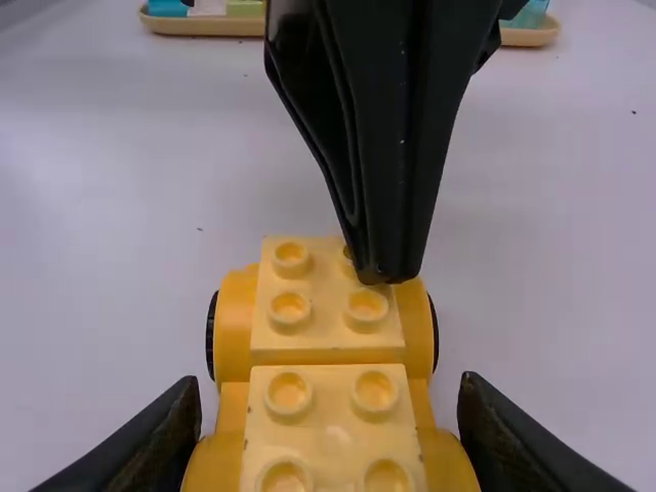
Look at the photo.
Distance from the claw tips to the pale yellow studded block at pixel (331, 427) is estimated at 24 millimeters.
